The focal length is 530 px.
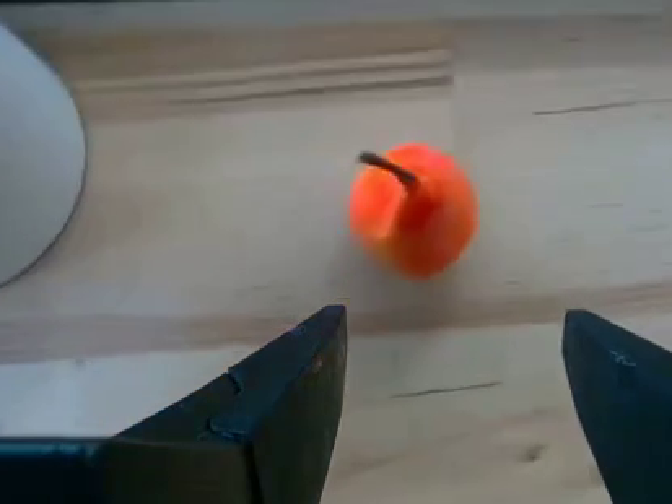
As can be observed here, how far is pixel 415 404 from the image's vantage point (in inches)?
5.38

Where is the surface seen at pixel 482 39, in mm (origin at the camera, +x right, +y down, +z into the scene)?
(42, -61, 146)

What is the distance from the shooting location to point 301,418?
78 millimetres

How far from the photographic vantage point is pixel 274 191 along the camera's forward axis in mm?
144

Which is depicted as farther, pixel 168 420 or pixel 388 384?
pixel 388 384

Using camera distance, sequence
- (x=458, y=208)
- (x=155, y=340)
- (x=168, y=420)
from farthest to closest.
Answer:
(x=155, y=340), (x=458, y=208), (x=168, y=420)

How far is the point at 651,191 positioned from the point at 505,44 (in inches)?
2.34

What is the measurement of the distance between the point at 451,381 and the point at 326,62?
94mm

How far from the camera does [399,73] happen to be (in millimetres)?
146

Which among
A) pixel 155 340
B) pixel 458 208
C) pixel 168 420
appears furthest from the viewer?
pixel 155 340

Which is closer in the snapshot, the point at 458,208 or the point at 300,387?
the point at 300,387

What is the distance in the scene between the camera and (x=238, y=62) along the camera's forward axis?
5.84 inches

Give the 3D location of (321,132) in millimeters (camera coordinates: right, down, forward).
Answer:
(-4, -33, 145)

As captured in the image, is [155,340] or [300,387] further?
[155,340]

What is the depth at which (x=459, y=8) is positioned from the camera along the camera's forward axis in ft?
0.483

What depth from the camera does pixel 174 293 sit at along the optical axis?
0.468 feet

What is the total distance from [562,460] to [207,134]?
0.422 ft

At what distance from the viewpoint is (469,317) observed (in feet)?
0.453

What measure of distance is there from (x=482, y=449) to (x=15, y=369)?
4.72 inches

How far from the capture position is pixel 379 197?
117 millimetres

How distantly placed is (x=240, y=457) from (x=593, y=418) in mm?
62

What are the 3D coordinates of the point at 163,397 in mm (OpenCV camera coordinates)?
(-43, 37, 140)
